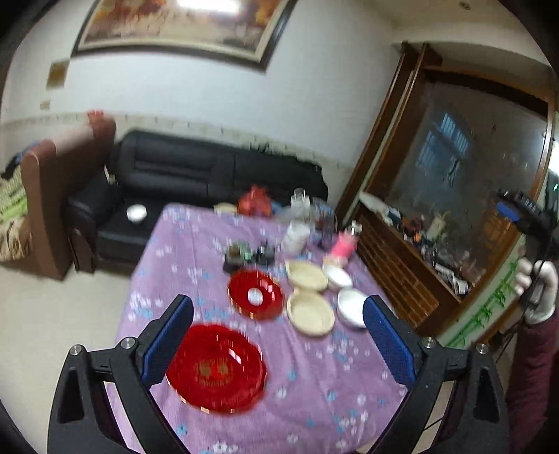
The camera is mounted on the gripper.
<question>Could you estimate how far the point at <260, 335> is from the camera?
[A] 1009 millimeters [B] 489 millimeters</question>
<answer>[B]</answer>
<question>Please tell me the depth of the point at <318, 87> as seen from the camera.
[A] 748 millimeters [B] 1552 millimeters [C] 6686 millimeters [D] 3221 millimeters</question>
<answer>[B]</answer>
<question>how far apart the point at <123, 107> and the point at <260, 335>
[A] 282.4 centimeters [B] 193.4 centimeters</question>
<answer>[B]</answer>
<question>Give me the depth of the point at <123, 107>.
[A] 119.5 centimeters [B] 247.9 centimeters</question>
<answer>[A]</answer>
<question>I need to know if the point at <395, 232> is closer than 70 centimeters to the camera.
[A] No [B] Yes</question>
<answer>[A]</answer>
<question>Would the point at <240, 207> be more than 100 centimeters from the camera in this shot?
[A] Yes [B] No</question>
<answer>[A]</answer>
